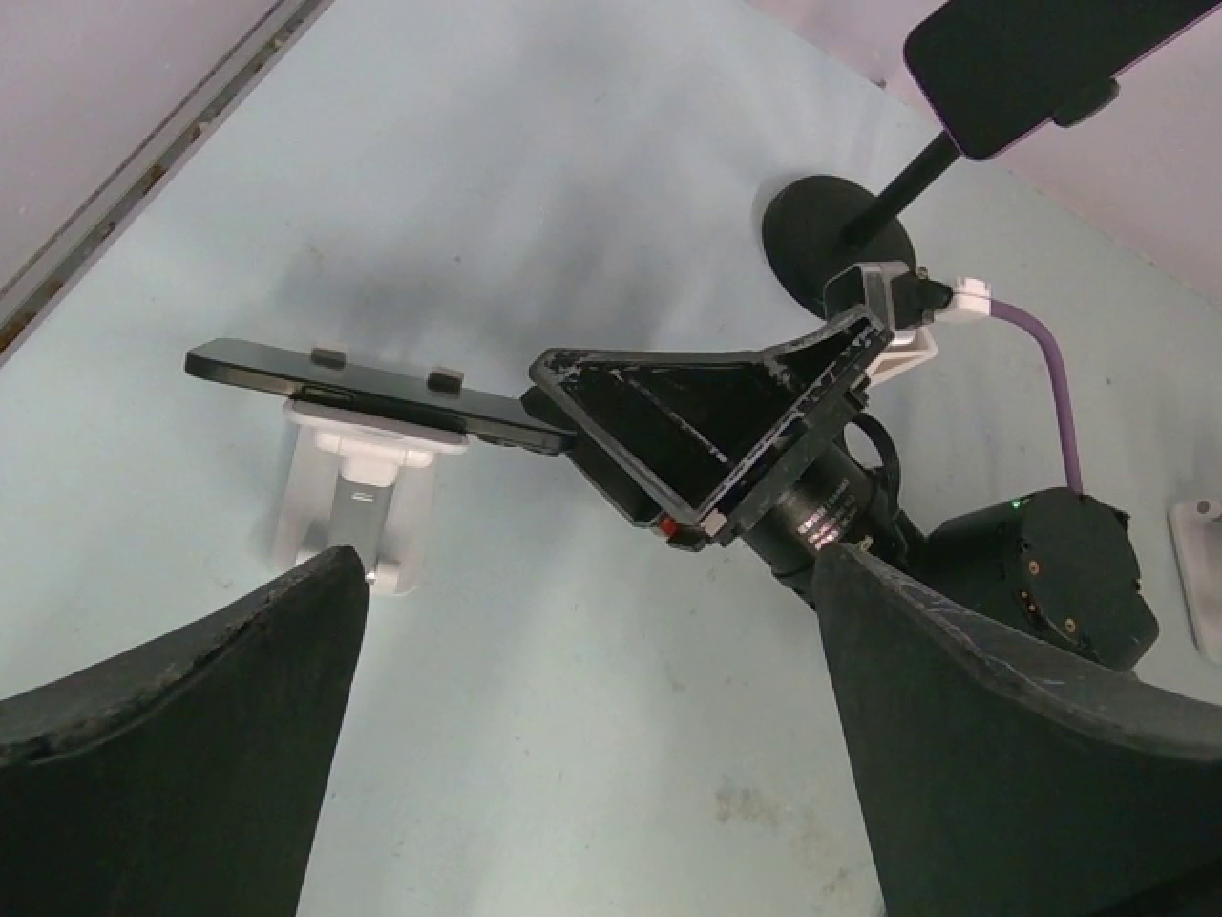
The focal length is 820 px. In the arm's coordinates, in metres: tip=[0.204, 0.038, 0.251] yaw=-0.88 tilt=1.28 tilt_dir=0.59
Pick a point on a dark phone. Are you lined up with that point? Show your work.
Dark phone: pixel (1007, 58)
Where the gripper would land if it went straight down: (415, 698)
Error right in the picture ≈ 0.213 m
Error up in the picture ≈ 0.258 m
Picture right, in the arm's axes = (cos(yaw), sin(yaw)) = (cos(-0.88), sin(-0.88)) = (0.637, -0.771)
Picture up, in the arm's axes = (-sin(yaw), cos(yaw)) = (0.771, 0.637)
Move = error right × picture right + error up × picture up = 0.213 × (0.637, -0.771) + 0.258 × (0.771, 0.637) = (0.335, 0.000) m
Goal = tip + move = (0.204, 0.038) + (0.335, 0.000) = (0.539, 0.038) m
Length of the move = √(0.335² + 0.000²) = 0.335 m
Lined up (within 0.02 m)? 0.335 ≥ 0.02, so no
